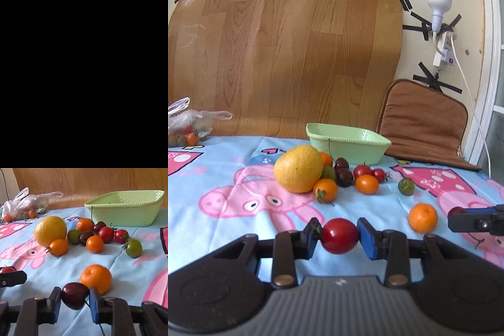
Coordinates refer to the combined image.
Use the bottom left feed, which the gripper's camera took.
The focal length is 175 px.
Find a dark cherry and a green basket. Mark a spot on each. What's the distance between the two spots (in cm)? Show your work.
Dark cherry: pixel (74, 296), depth ≈ 13.3 cm
Green basket: pixel (125, 209), depth ≈ 33.2 cm
Gap across the image ≈ 15.4 cm
Depth gap = 33.2 - 13.3 = 19.9 cm
Distance = √(gap across the image² + depth gap²) = √(15.4² + 19.9²) = 25.2 cm
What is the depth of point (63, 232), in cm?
32.8
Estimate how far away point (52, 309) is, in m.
0.100
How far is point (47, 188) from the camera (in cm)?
73.5
